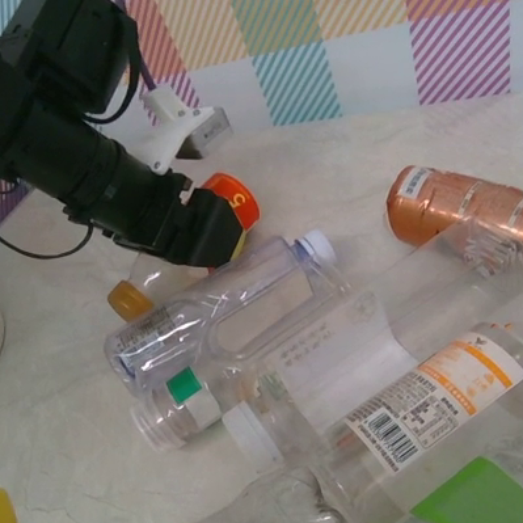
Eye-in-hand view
**Question:** Should a hand pushing the brown bottle seen at [484, 214] toward the gripper rest on its left side, camera's view?
**Answer:** No

**Question:** Which way should the brown bottle seen at [484, 214] slide to get closer to the centre of the photo, right or left?
**Answer:** Left

**Question:** To put the plastic bottles seen at [346, 380] at the image centre by sliding the object itself, should it move left or right?
**Answer:** Left

